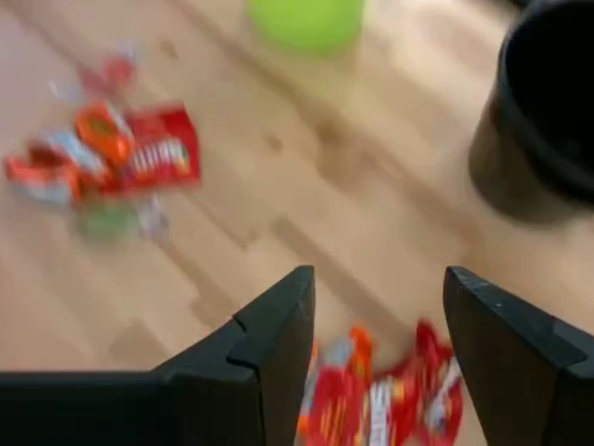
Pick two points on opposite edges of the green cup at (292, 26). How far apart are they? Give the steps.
Real size ≈ 9.6 cm
Edge pixels: (256, 26), (360, 26)
Size in pixels = 360 − 256 = 104 px
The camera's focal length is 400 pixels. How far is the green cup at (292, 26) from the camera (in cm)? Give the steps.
Distance = focal length × real size / size in pixels = 400 × 9.6 / 104 = 36.9 cm
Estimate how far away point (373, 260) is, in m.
0.316
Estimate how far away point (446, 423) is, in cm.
27.0
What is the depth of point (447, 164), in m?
0.347
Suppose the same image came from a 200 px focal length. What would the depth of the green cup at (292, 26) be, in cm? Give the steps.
Distance = focal length × real size / size in pixels = 200 × 9.6 / 104 = 18.5 cm
